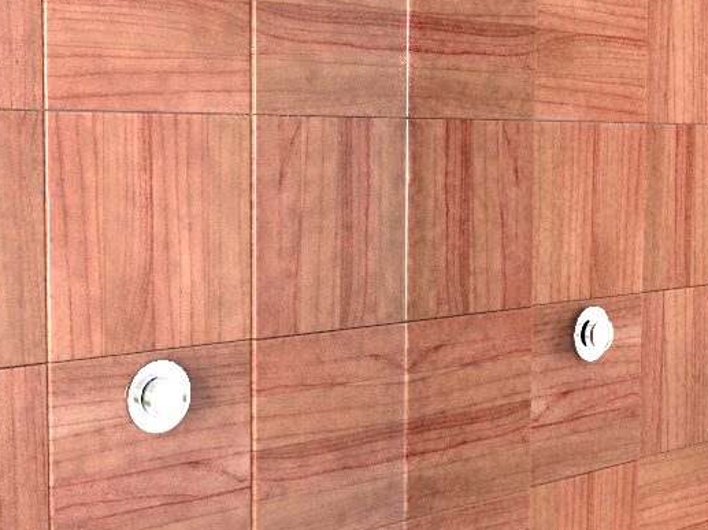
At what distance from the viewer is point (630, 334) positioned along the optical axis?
1.59 m

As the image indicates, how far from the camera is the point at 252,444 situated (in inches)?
68.5

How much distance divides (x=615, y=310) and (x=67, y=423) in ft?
2.38

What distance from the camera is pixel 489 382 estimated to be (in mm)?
1787

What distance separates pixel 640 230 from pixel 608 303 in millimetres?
109

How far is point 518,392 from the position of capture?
5.73 ft

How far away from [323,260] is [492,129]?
31 cm

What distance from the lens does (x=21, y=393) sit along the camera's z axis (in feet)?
4.92

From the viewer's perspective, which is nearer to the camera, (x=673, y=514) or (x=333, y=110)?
(x=673, y=514)

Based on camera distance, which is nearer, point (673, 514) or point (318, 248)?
point (673, 514)

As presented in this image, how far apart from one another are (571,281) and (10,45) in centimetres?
80

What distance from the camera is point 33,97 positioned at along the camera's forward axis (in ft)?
4.86

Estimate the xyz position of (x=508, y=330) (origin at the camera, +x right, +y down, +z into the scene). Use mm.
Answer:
(220, 93, 1753)

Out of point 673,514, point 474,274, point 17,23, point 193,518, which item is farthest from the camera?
point 474,274

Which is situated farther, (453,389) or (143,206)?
(453,389)

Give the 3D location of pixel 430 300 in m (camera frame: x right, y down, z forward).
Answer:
(0.12, 0.05, 1.87)

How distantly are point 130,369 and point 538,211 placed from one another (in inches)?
23.6

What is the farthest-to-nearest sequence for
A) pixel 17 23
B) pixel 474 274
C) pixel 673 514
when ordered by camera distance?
pixel 474 274
pixel 673 514
pixel 17 23

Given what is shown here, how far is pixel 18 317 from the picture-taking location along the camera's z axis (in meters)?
1.49

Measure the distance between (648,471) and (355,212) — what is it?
1.84 feet

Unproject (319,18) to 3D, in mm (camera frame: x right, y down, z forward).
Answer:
(-50, -357, 1751)

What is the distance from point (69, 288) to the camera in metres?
1.53

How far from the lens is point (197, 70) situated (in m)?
1.63
